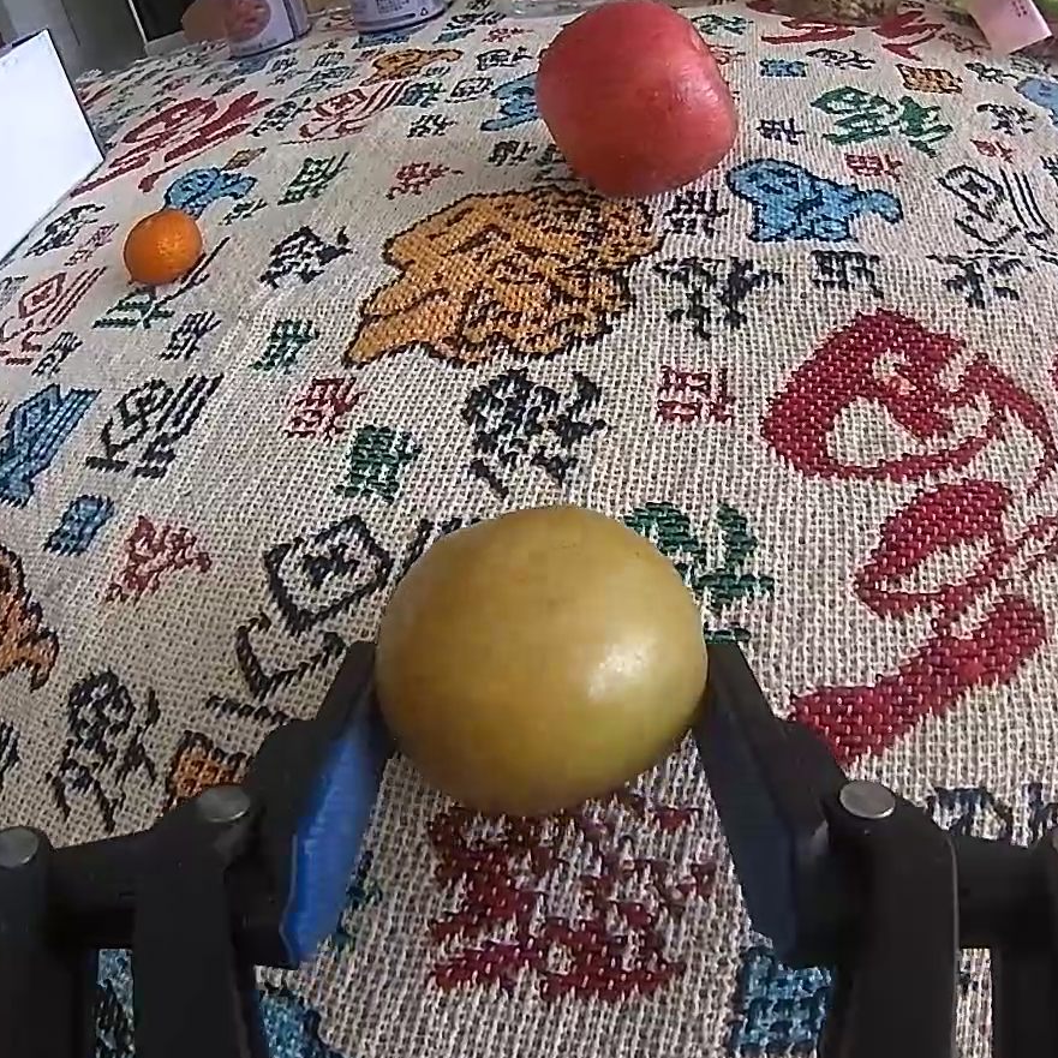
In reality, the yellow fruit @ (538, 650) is 4.7 cm wide.
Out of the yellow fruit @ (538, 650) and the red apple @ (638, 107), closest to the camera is the yellow fruit.
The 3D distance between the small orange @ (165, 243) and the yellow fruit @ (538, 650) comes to 22.8 cm.
